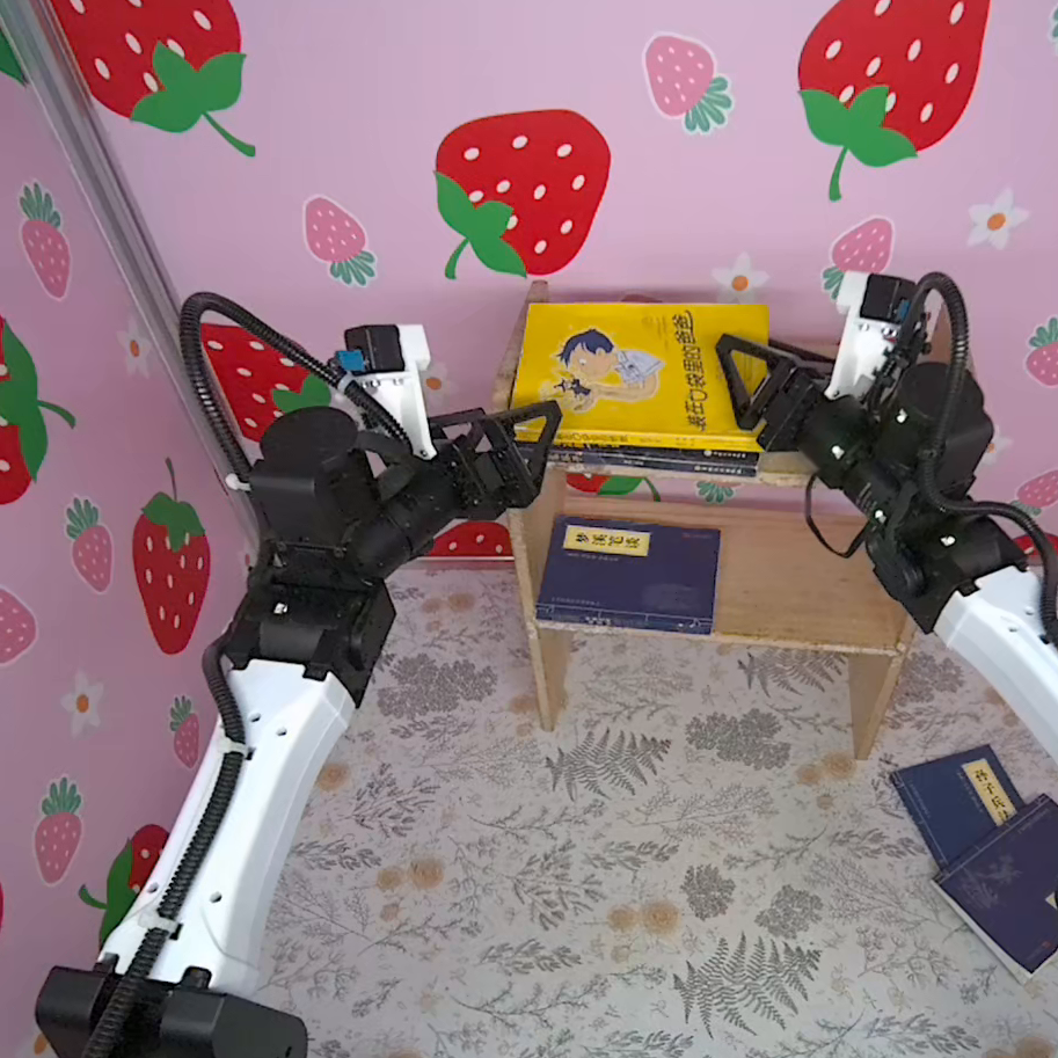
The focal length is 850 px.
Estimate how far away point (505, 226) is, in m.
0.92
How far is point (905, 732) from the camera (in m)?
1.06
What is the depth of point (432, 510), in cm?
59.5
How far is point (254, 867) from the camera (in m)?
0.45
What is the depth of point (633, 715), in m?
1.07
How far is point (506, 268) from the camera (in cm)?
94.2
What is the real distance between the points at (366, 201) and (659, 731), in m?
0.68
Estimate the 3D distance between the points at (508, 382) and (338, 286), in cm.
38.6
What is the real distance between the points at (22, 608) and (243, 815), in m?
0.47
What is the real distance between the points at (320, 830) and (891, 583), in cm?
70.9
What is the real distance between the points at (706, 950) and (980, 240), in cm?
82.2
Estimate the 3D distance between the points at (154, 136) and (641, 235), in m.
0.49
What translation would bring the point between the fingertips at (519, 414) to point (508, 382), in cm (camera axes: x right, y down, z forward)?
-1.5, -3.6, 3.6
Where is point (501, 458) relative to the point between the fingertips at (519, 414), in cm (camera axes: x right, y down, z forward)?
-0.1, 5.4, -8.5
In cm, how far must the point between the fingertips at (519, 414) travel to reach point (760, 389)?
19.0
